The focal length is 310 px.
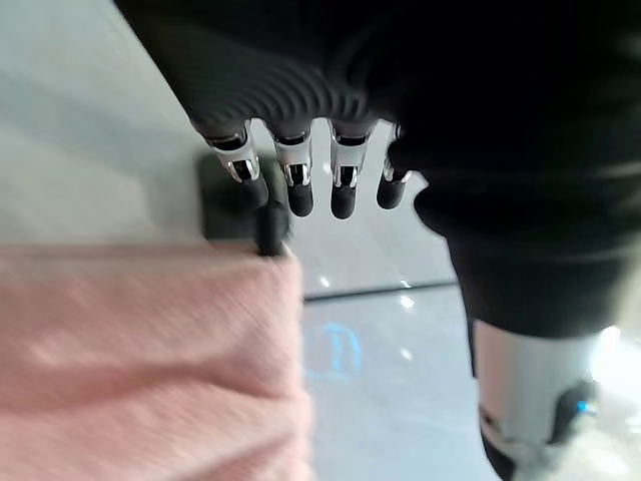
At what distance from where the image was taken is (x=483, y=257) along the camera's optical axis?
0.207ft

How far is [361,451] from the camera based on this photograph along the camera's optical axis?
11.86 inches

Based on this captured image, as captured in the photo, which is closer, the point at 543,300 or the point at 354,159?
the point at 543,300

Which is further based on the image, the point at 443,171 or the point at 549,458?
the point at 549,458

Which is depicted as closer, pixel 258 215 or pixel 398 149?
pixel 398 149

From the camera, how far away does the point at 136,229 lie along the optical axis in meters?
0.195

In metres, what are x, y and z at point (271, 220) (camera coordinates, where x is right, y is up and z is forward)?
(-0.034, 0.023, 0.188)

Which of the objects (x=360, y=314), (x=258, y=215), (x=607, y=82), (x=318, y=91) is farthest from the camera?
(x=360, y=314)

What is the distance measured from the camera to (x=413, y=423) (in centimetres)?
32.7

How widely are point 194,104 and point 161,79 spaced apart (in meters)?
0.151

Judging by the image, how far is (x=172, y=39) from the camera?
0.187 ft

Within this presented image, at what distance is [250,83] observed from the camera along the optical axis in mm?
68

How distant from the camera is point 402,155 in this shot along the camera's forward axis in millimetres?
67

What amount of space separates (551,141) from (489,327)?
41mm

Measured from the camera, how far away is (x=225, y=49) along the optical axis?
0.193ft

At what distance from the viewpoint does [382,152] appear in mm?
262

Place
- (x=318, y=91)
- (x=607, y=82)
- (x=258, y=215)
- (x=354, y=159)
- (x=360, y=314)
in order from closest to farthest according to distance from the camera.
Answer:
1. (x=607, y=82)
2. (x=318, y=91)
3. (x=354, y=159)
4. (x=258, y=215)
5. (x=360, y=314)

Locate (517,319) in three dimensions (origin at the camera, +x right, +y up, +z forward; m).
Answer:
(0.040, -0.013, 0.066)

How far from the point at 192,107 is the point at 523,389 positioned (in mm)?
106

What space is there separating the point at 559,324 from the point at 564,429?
3.7cm

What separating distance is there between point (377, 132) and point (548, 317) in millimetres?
225

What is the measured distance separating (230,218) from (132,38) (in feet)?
0.379

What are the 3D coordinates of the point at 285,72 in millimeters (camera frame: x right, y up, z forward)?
(-8, 37, 63)
